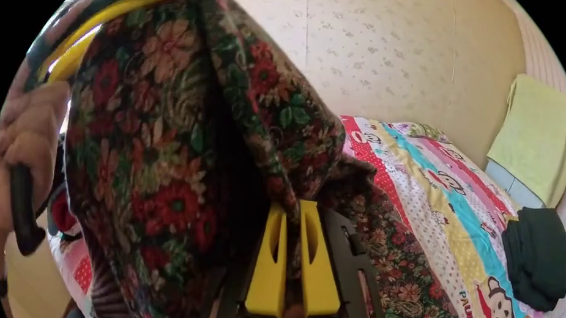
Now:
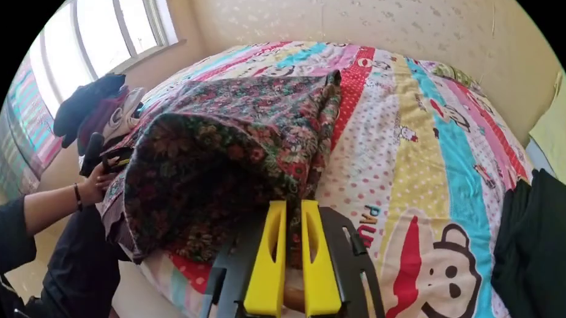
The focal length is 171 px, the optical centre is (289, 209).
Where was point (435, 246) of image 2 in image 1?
[489, 296]
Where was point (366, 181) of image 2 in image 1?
[450, 274]
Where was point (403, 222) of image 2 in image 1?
[475, 292]
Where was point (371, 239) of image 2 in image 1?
[470, 312]
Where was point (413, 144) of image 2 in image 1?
[449, 226]
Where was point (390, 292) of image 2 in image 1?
out of view
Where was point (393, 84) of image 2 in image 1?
[399, 161]
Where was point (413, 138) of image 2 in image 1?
[446, 220]
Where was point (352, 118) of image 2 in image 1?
[408, 214]
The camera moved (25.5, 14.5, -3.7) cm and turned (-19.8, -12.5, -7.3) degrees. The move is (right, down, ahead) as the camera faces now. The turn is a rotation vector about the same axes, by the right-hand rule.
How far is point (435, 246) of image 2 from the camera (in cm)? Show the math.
Same point in image 1: (489, 296)
Lens distortion: too large to triangulate
Depth by eye ≈ 18.9 cm
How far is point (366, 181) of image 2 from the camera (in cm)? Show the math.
Same point in image 1: (450, 274)
Lens distortion: too large to triangulate
Depth by eye ≈ 24.8 cm
